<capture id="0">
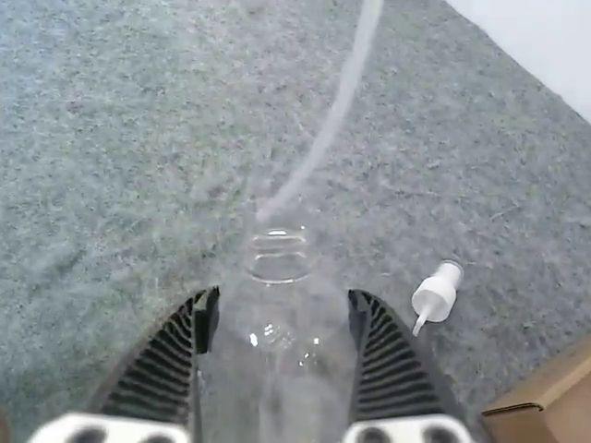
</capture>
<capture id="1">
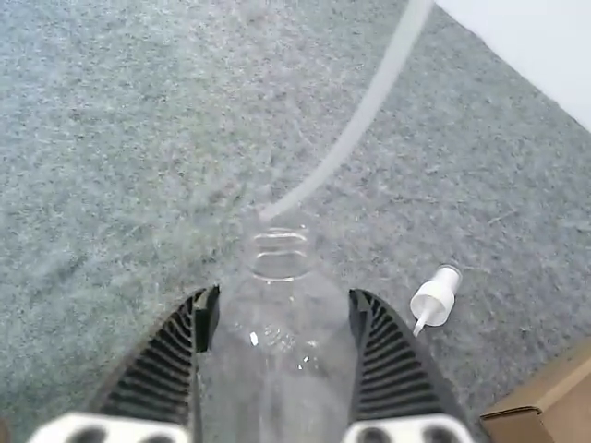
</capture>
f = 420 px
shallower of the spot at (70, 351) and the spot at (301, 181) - the spot at (70, 351)
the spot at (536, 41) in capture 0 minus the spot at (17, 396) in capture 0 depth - 216 mm
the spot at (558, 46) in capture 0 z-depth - 415 mm
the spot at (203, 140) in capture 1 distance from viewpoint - 300 mm
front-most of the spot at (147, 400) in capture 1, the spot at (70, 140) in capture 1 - the spot at (147, 400) in capture 1
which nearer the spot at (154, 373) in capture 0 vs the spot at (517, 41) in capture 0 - the spot at (154, 373) in capture 0
